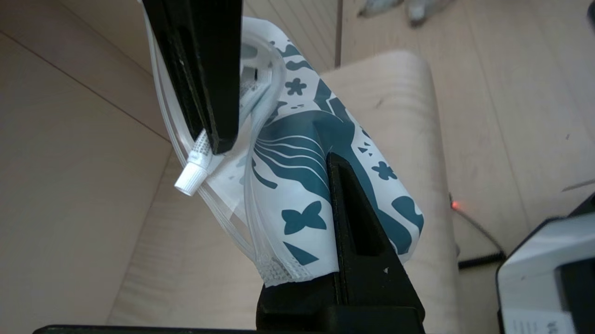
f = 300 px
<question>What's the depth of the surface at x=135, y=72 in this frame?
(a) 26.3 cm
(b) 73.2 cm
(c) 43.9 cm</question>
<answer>c</answer>
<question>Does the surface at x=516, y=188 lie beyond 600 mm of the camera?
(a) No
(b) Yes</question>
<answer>b</answer>
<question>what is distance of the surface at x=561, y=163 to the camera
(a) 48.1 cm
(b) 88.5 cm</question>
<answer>b</answer>
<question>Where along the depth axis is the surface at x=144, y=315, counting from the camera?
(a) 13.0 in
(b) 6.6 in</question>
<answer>a</answer>
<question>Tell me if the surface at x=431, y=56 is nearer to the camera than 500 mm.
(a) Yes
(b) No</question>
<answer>b</answer>
